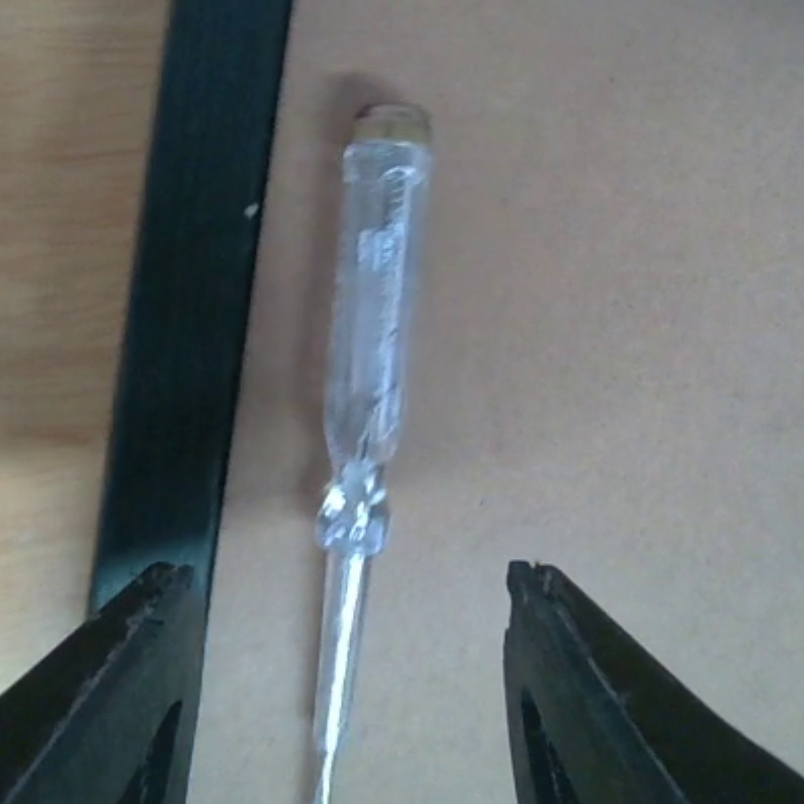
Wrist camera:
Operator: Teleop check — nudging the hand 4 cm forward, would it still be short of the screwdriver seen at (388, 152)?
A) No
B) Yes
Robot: B
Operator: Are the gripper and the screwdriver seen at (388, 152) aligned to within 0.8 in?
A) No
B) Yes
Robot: A
